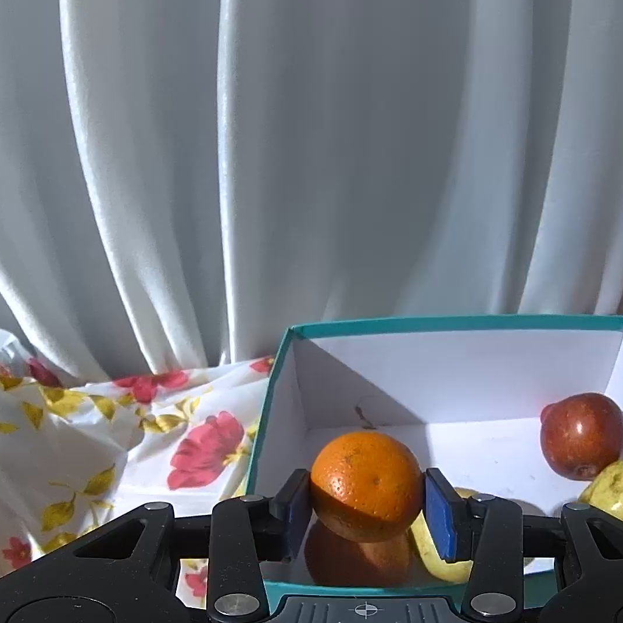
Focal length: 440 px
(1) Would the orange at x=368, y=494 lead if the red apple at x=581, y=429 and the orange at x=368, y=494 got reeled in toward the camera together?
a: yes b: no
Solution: a
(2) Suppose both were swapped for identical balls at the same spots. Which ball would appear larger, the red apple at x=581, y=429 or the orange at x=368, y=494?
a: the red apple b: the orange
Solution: b
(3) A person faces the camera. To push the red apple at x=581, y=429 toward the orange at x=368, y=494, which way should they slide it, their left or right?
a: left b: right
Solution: b
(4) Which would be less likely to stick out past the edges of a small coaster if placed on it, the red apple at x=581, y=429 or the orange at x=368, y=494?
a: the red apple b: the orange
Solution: b
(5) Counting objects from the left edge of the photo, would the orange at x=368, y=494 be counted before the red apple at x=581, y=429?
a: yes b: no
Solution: a
